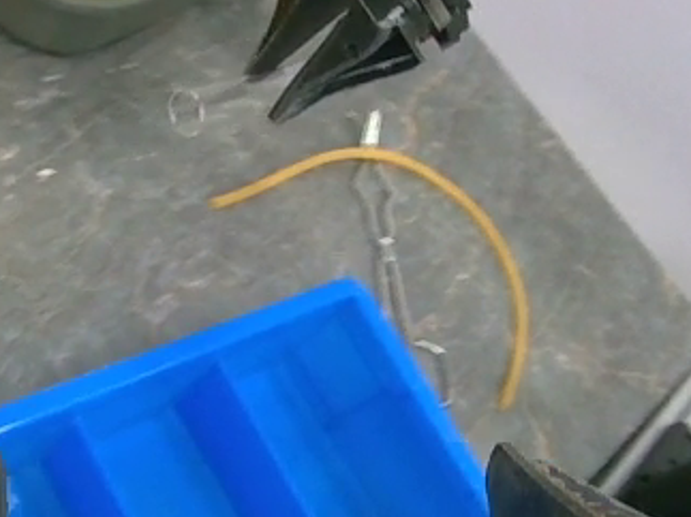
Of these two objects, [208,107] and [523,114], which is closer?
[208,107]

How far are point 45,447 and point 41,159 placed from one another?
0.197 meters

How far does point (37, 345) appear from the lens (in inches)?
16.59

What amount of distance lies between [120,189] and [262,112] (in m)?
0.147

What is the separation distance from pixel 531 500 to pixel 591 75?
77.1 cm

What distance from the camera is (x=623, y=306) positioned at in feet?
2.424

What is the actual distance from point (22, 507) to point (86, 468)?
4.8 cm

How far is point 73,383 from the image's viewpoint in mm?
328

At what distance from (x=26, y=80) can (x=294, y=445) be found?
277 millimetres

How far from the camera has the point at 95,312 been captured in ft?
1.480

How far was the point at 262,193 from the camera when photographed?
573mm

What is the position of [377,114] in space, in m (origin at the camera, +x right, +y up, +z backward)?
(0.023, 0.111, -0.675)

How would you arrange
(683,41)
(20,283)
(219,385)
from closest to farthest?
(219,385) < (20,283) < (683,41)

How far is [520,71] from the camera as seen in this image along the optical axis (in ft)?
2.876

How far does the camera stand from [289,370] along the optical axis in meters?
0.492

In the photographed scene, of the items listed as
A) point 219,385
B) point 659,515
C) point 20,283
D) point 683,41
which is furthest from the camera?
point 683,41

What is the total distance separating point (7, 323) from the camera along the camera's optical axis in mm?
419

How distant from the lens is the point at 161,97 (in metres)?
0.570

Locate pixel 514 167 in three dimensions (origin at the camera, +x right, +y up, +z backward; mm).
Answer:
(144, 77, -759)

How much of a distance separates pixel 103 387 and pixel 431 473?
0.188m

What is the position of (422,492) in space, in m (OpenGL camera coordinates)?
(0.041, -0.126, -0.446)

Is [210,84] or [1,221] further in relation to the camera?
[210,84]
